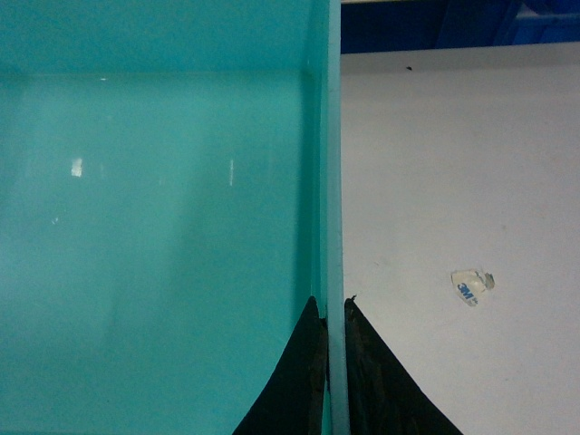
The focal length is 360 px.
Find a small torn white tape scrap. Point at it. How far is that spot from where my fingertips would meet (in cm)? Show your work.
Where the fingertips would meet: pixel (330, 305), depth ≈ 10.1 cm
Small torn white tape scrap: pixel (471, 285), depth ≈ 26.5 cm
Ahead = object depth - fingertip depth = 26.5 - 10.1 = 16.4 cm
Right of the fingertips ≈ 11.7 cm
Down from the fingertips ≈ 2.3 cm
Total distance = √(ahead² + right² + down²) = √(16.4² + 11.7² + 2.3²) = 20.3 cm
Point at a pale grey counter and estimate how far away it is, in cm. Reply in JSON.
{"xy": [453, 162], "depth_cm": 31.6}
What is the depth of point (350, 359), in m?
0.077
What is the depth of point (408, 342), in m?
0.247
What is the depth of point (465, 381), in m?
0.236
